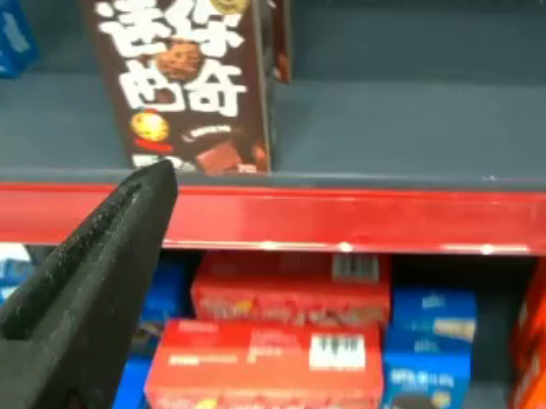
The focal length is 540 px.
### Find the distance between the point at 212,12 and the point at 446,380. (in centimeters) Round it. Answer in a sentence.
A string stretched from the point at 212,12 to the point at 446,380 would measure 44 centimeters.

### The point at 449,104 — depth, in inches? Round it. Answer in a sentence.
The distance from the camera to the point at 449,104 is 16 inches.

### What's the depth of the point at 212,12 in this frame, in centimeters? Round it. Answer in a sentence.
The point at 212,12 has a depth from the camera of 28 centimeters.

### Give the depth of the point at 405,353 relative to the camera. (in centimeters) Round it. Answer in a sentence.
The range from the camera to the point at 405,353 is 56 centimeters.

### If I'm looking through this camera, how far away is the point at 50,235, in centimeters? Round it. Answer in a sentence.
The point at 50,235 is at a depth of 37 centimeters.

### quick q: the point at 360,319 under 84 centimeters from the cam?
yes

